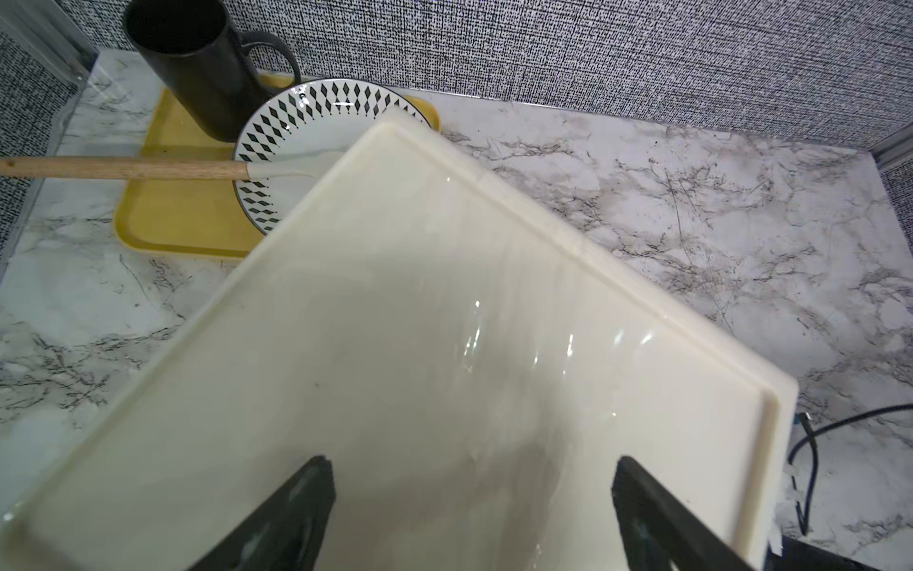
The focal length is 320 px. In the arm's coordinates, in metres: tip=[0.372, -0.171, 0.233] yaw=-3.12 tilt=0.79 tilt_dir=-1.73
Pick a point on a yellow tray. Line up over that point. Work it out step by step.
Yellow tray: pixel (172, 217)
Where the gripper would land: (464, 468)
Error right in the picture ≈ -0.255 m
Error up in the picture ≈ 0.182 m
Picture right, in the arm's axes = (cos(yaw), sin(yaw)) = (cos(-3.12), sin(-3.12)) = (-1.000, -0.022)
Picture up, in the arm's axes = (-sin(yaw), cos(yaw)) = (0.022, -1.000)
Move = error right × picture right + error up × picture up = -0.255 × (-1.000, -0.022) + 0.182 × (0.022, -1.000) = (0.259, -0.176) m
Target = tip + move = (0.372, -0.171) + (0.259, -0.176) = (0.631, -0.347) m
Distance to move = √(0.259² + (-0.176)²) = 0.313 m
Lined up before moving (within 0.02 m)? 0.313 ≥ 0.02, so no
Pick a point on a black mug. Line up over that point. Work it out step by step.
Black mug: pixel (185, 36)
Where the gripper would land: (464, 468)
Error right in the picture ≈ -0.240 m
Error up in the picture ≈ 0.326 m
Picture right, in the arm's axes = (cos(yaw), sin(yaw)) = (cos(-3.12), sin(-3.12)) = (-1.000, -0.022)
Picture up, in the arm's axes = (-sin(yaw), cos(yaw)) = (0.022, -1.000)
Move = error right × picture right + error up × picture up = -0.240 × (-1.000, -0.022) + 0.326 × (0.022, -1.000) = (0.247, -0.321) m
Target = tip + move = (0.372, -0.171) + (0.247, -0.321) = (0.619, -0.492) m
Distance to move = √(0.247² + (-0.321)²) = 0.405 m
Lined up before moving (within 0.02 m)? 0.405 ≥ 0.02, so no
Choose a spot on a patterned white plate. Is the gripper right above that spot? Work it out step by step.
Patterned white plate: pixel (321, 113)
Where the gripper would land: (464, 468)
Error right in the picture ≈ -0.125 m
Error up in the picture ≈ 0.301 m
Picture right, in the arm's axes = (cos(yaw), sin(yaw)) = (cos(-3.12), sin(-3.12)) = (-1.000, -0.022)
Picture up, in the arm's axes = (-sin(yaw), cos(yaw)) = (0.022, -1.000)
Move = error right × picture right + error up × picture up = -0.125 × (-1.000, -0.022) + 0.301 × (0.022, -1.000) = (0.132, -0.298) m
Target = tip + move = (0.372, -0.171) + (0.132, -0.298) = (0.504, -0.469) m
Distance to move = √(0.132² + (-0.298)²) = 0.326 m
Lined up (within 0.02 m)? 0.326 ≥ 0.02, so no
